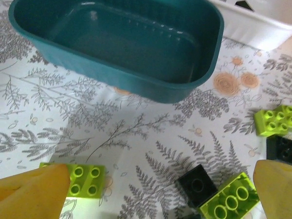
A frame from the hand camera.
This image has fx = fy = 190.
Aiming the tool tip at the black cube located at (197,184) without moving forward requires 3.9 centimeters right and 9.0 centimeters down.
Laterally, the teal tray located at (116,38) lies away from the gripper tips by 6.5 centimeters left.
Projected onto the approach axis, the distance from the fingertips to the teal tray located at (116,38) comes to 23.5 centimeters.
